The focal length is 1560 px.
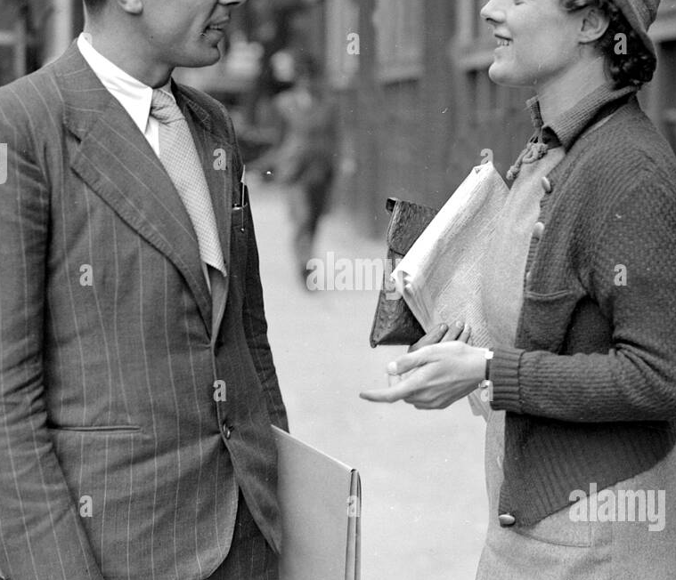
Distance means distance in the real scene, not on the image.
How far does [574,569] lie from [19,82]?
1256mm

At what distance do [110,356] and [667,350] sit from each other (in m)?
0.91

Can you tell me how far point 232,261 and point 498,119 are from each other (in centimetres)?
583

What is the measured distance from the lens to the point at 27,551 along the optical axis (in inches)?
100

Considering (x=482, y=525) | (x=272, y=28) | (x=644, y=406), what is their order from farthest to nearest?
(x=272, y=28) → (x=482, y=525) → (x=644, y=406)

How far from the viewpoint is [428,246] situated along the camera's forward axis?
8.82 feet

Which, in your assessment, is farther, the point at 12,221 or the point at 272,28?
the point at 272,28

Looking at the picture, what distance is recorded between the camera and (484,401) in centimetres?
265

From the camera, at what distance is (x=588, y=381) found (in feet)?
8.19

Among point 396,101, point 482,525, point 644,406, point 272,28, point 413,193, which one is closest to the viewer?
point 644,406

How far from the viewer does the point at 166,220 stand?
266 cm

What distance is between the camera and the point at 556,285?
2565 mm

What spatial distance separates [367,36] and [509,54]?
13.1m

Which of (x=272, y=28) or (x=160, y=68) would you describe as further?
(x=272, y=28)

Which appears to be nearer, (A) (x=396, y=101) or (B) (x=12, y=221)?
(B) (x=12, y=221)

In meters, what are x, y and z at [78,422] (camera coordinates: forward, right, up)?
(2.63, -0.44, -0.22)

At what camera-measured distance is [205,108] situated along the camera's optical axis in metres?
2.93

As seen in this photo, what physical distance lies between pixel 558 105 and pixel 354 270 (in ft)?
29.5

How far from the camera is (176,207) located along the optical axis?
2.68 meters

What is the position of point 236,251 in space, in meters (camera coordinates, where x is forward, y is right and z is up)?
(2.87, -0.19, 0.07)

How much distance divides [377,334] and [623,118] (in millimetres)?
591

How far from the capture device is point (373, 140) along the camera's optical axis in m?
16.8

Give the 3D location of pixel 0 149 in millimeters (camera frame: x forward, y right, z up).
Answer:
(2540, -546, 227)
